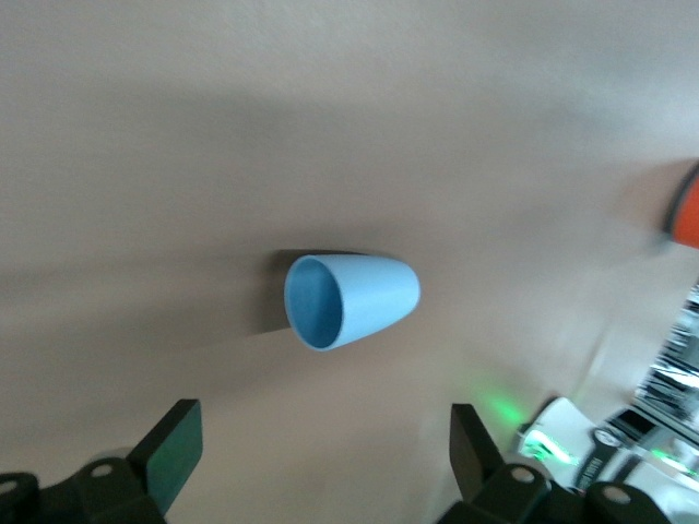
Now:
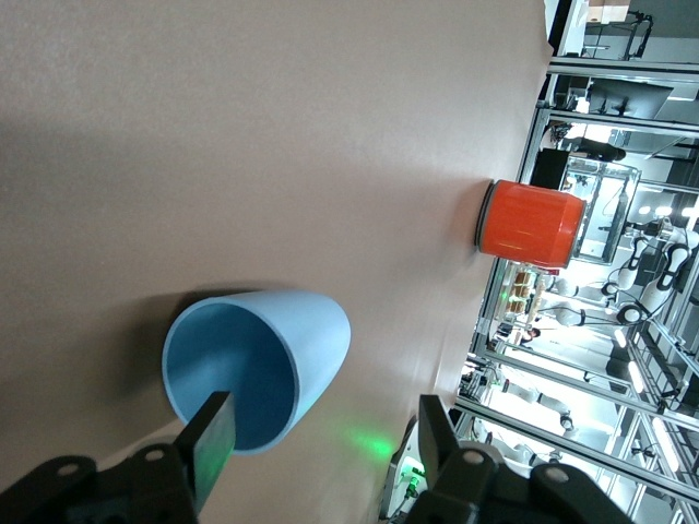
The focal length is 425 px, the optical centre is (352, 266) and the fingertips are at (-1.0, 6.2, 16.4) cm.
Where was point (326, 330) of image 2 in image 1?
[382, 288]
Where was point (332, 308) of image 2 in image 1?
[403, 273]
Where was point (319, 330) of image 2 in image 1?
[374, 287]
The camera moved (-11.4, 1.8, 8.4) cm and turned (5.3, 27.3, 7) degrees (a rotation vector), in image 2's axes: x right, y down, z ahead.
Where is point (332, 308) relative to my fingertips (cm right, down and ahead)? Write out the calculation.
Same point in image 1: (403, 273)
Lens distortion: small
Corrected for the turn = (403, 273) rotated by (-5.3, -27.3, -7) degrees = (197, 321)
Parallax in x = 197 - 332 = -135 px
Pixels from centre = 197 - 352 = -155 px
Depth = (focal length * move right - pixels from centre * move ahead) / parallax = (425 * (-11.4) - (-155) * 8.4) / (-135) = (-4845 - (-1302)) / (-135) = -3543 / (-135) = 26.2 cm
Right of the camera = (x - centre x) * depth / focal length = (332 - 352) * 26.2 / 425 = -1.2 cm
Down from the camera = (y - centre y) * depth / focal length = (308 - 266) * 26.2 / 425 = 2.6 cm
From the fingertips = (right, down, depth) - fingertips = (-1.2, 2.6, 26.2) - (-1.0, 6.2, 16.4) = (-0.2, -3.6, 9.8) cm
If I closed now, would that point be between the fingertips? no
